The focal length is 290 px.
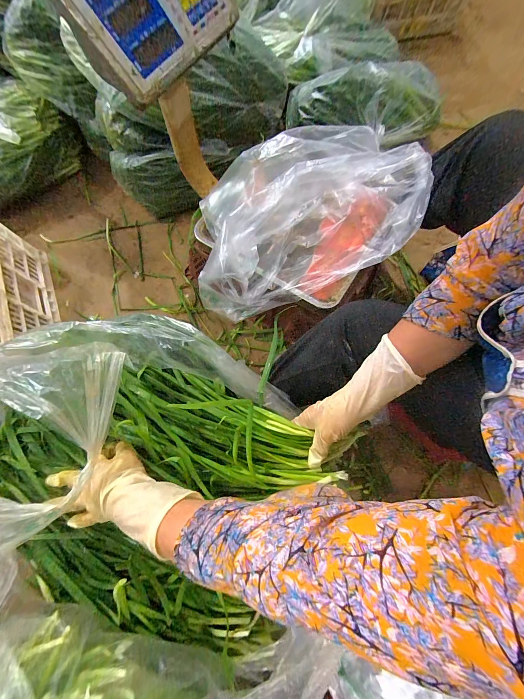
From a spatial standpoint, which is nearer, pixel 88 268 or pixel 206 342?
pixel 206 342

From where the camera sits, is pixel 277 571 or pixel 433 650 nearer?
pixel 433 650

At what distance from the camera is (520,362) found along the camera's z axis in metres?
0.236

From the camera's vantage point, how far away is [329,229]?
0.547 m

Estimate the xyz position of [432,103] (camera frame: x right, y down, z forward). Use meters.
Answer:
(0.468, -0.673, 0.785)

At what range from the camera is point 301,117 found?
2.605ft

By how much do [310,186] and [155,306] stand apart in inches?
19.58

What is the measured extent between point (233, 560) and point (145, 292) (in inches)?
29.44

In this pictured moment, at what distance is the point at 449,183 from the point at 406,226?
9.5cm

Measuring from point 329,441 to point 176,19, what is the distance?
0.623 m

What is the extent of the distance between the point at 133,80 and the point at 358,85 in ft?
2.099

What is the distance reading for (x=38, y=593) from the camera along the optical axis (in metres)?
0.385

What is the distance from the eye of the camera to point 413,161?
0.521 metres

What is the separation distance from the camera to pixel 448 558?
5.75 inches

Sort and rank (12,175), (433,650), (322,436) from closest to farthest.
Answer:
(433,650)
(322,436)
(12,175)

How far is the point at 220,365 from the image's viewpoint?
438 mm

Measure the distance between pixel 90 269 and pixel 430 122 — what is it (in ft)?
3.519

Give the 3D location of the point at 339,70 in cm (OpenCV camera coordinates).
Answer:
(21.9, -78.9, 81.2)

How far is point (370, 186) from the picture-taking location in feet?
1.762

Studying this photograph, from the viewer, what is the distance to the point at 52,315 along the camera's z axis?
77.7 centimetres

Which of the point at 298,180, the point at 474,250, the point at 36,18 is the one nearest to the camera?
the point at 474,250

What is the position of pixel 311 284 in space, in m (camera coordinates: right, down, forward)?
(0.093, -0.123, 0.544)
